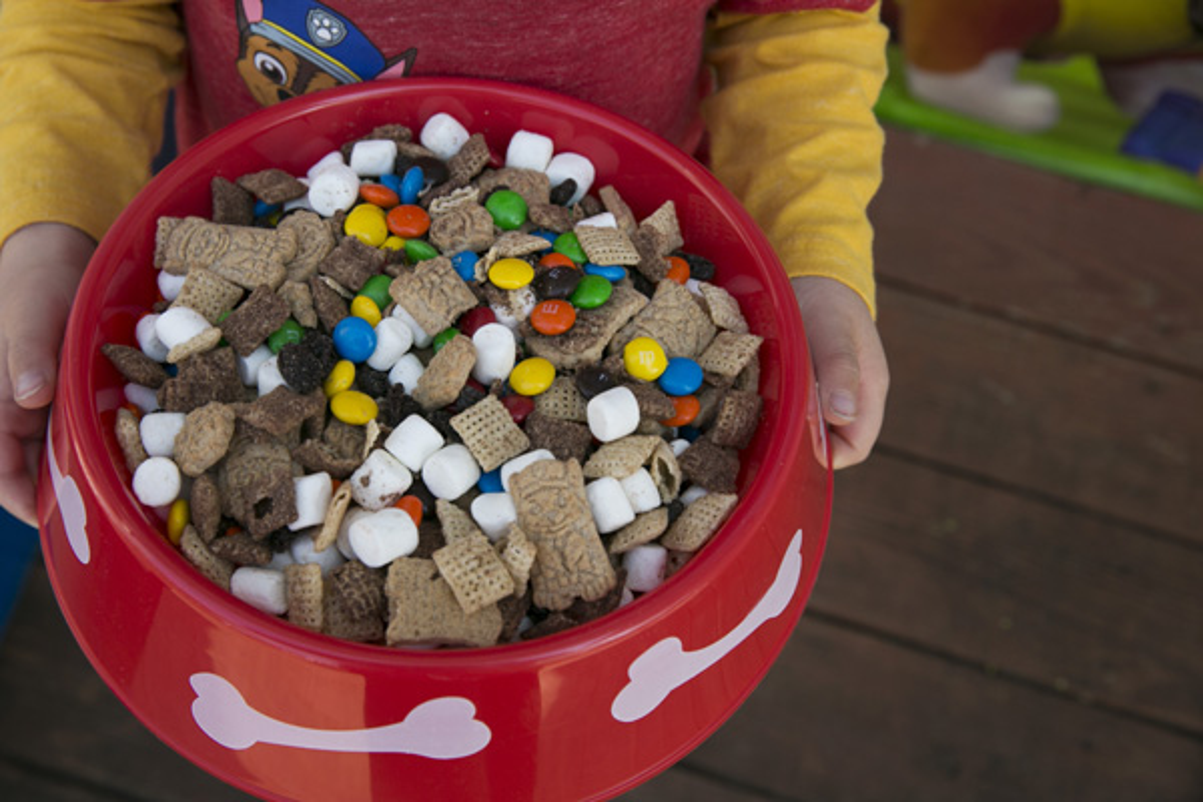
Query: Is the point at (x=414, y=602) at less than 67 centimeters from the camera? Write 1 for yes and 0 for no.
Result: 1
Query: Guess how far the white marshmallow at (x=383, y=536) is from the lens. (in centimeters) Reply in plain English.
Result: Along the camera's viewing axis, the white marshmallow at (x=383, y=536) is 45.1 centimeters out.
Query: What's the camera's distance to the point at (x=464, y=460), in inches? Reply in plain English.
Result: Measured from the camera, the point at (x=464, y=460) is 18.6 inches away.
